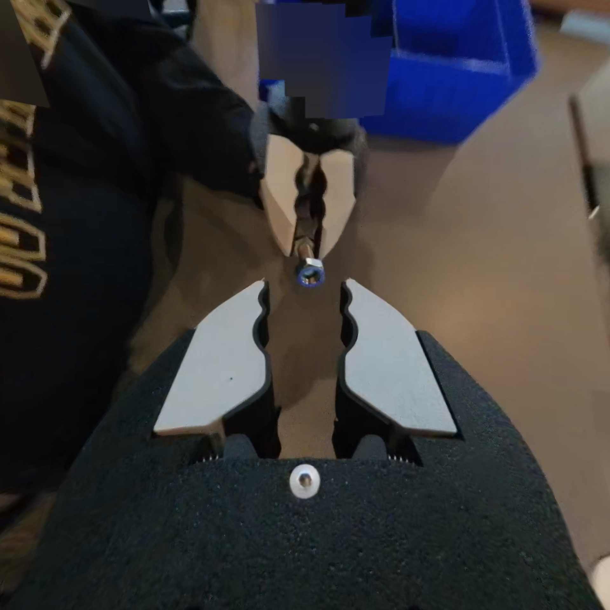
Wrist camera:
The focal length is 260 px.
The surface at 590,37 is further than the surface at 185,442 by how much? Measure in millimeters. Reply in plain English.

About 390 mm.

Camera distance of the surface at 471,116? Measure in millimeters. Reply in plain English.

313 mm from the camera.

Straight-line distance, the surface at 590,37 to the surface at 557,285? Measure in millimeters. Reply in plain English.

~489 mm

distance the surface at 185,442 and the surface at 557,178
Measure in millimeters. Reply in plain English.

I get 547 mm.

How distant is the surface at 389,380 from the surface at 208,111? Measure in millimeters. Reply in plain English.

They're about 299 mm apart.

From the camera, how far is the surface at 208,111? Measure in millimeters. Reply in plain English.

It's 249 mm away.

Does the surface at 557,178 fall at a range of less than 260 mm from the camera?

No

